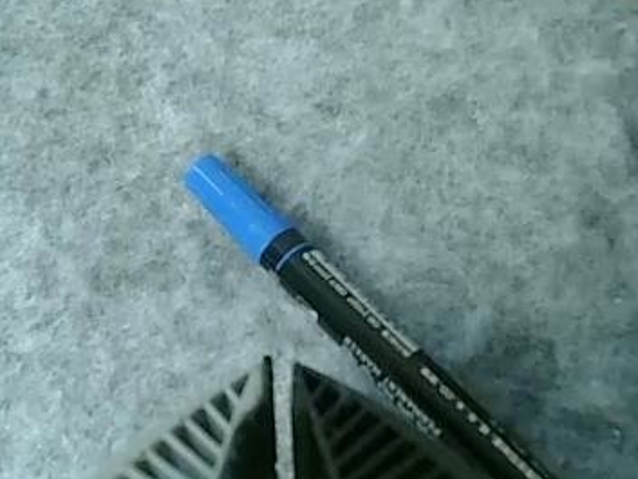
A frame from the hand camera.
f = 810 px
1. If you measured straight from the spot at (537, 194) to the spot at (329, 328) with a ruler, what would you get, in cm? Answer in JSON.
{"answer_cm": 4.6}
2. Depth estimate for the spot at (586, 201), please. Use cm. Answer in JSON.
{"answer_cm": 14.7}
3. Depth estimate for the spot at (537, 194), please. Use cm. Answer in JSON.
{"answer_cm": 15.0}
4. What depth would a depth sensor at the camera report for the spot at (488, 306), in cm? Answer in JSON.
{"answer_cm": 14.8}
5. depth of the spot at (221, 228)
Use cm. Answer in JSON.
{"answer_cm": 16.6}
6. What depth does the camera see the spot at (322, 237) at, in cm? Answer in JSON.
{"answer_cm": 15.9}
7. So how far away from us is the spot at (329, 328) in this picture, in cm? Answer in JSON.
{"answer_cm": 14.8}
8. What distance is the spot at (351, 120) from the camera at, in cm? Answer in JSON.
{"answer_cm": 16.2}
